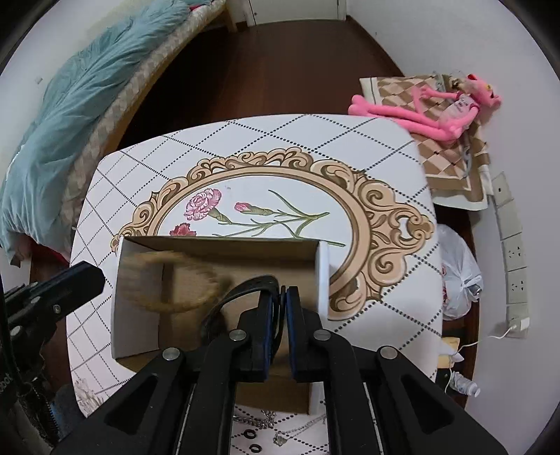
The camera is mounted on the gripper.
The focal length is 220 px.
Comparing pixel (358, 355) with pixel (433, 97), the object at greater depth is pixel (433, 97).
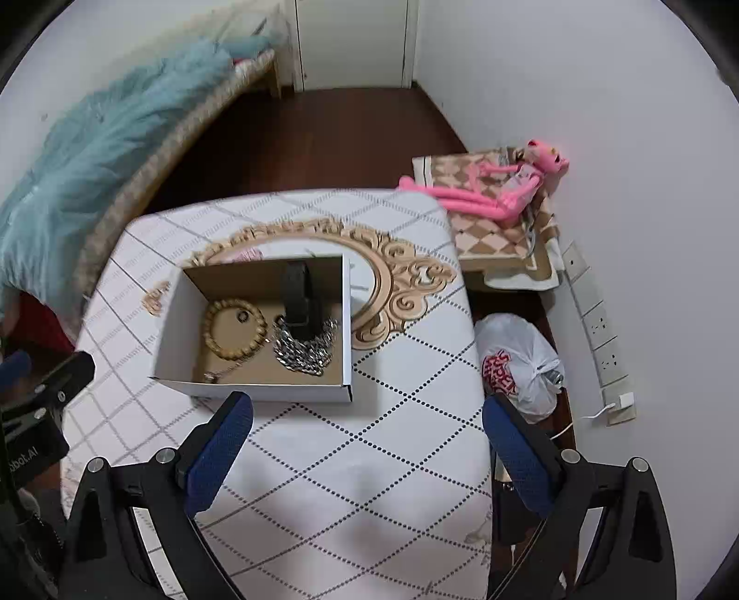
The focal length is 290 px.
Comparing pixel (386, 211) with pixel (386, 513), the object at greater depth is pixel (386, 211).
